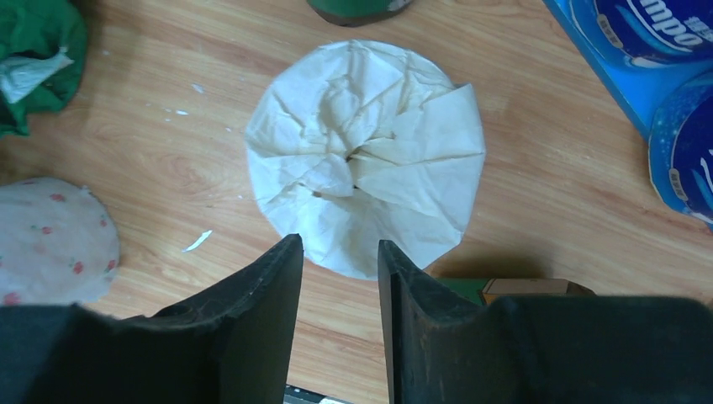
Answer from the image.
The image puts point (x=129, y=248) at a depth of 31 centimeters.
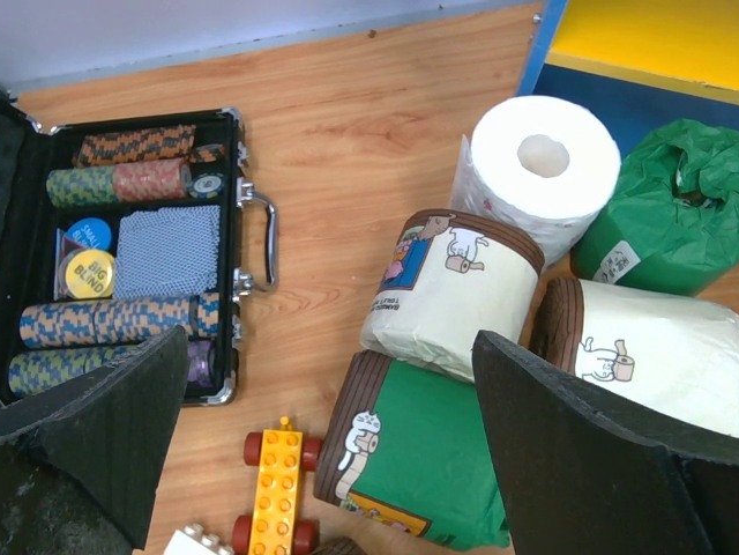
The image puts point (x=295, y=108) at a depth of 55 centimeters.
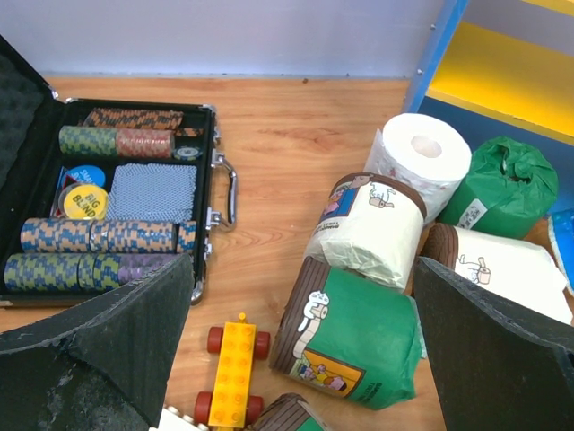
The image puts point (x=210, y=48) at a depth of 65 centimeters.
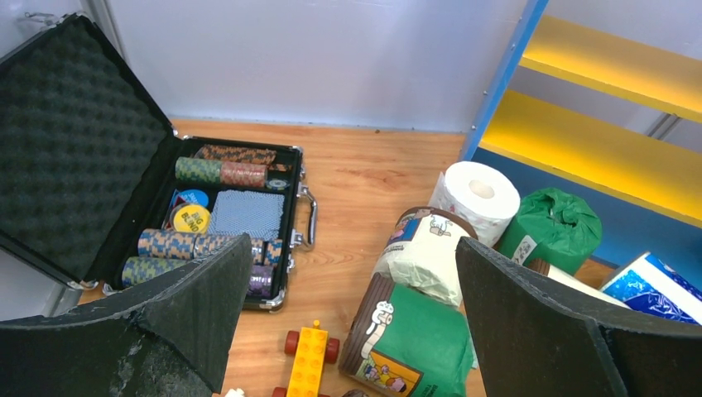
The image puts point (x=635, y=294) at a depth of 45 centimeters.
